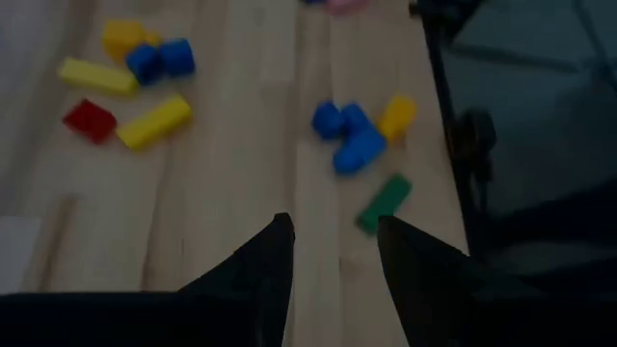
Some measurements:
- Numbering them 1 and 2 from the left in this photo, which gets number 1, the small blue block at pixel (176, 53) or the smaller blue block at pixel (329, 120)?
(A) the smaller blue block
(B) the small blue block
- B
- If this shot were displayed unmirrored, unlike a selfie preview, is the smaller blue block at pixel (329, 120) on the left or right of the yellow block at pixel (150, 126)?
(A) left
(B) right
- B
